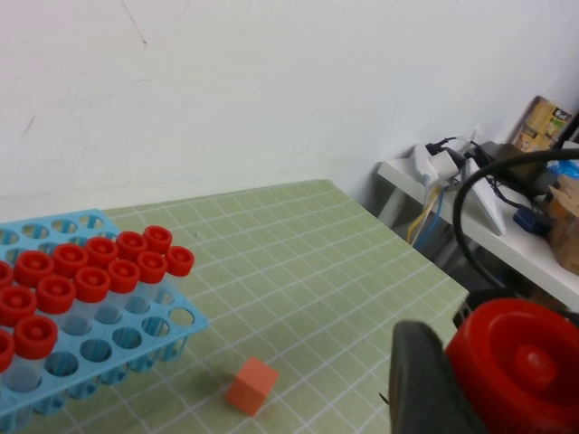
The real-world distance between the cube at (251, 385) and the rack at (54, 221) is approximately 266 mm.
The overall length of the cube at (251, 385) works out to 49 mm.
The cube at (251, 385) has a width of 35 mm.
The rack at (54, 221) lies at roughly 577 mm from the camera.
